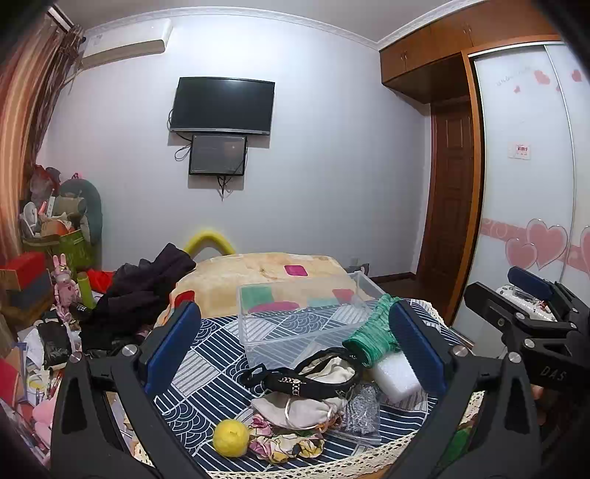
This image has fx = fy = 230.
How far away does the blue patterned cloth @ (206, 353) sit from the point where this was shot? Reply in plain English. -> Roughly 31.5 centimeters.
Estimate how far from the lens the spot at pixel (205, 142) is. Reply in plain English. -> Depth: 135.9 centimeters.
Say which is more distant from the camera: the spot at pixel (467, 204) or the black headband. Reply in plain English. -> the spot at pixel (467, 204)
If you stretched a string from the beige blanket @ (266, 273) straight to the spot at pixel (258, 291), how long would it be? Reply in plain English. -> roughly 45.6 centimeters
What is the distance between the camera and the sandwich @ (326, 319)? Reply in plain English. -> No sandwich in view, so I can't say.
whats closer to the camera the spot at pixel (469, 314) or the spot at pixel (350, 136)
Reply in plain English. -> The spot at pixel (469, 314) is closer to the camera.
